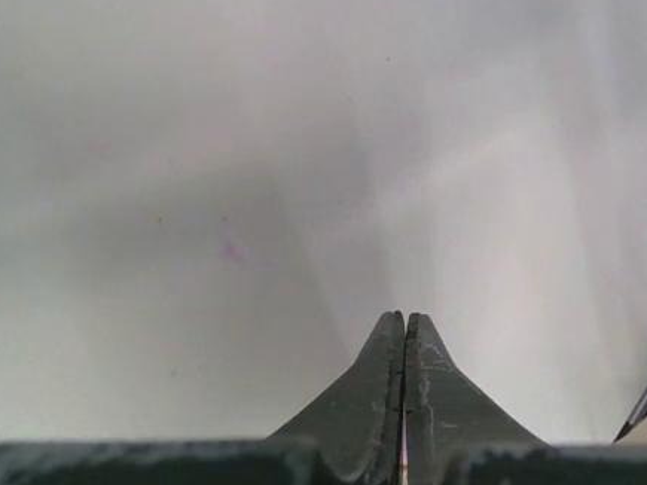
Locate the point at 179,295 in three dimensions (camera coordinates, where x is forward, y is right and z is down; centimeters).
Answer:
(21.7, -4.6, 1.7)

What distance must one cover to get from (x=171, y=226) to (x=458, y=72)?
0.175 metres

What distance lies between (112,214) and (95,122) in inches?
1.08

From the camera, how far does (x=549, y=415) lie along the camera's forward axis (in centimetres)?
37.5

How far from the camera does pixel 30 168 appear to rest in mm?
188

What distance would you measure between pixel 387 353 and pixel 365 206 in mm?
162

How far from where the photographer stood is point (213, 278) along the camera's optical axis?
22.5 centimetres

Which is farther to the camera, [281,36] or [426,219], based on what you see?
[426,219]

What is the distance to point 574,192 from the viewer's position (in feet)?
1.312

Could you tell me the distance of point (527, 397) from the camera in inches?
14.09

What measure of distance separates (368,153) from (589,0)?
252 mm

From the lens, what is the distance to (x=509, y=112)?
34.8cm

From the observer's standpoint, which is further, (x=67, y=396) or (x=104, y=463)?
(x=67, y=396)

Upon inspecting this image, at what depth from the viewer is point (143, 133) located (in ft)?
0.687

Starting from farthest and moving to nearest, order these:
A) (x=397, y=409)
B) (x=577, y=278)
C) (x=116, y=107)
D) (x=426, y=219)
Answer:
(x=577, y=278)
(x=426, y=219)
(x=116, y=107)
(x=397, y=409)

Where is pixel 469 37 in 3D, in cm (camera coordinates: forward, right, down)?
(32.4, 7.6, -10.6)

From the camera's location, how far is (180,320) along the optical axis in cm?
21.7

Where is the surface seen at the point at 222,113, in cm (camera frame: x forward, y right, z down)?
(22.8, -3.4, -4.4)

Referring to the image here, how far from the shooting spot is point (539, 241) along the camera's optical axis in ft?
1.208

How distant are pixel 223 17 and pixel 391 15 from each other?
90 mm

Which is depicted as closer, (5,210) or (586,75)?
(5,210)

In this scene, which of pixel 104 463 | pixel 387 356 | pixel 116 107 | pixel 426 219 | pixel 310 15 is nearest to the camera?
pixel 104 463

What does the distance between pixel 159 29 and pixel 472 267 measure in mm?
188
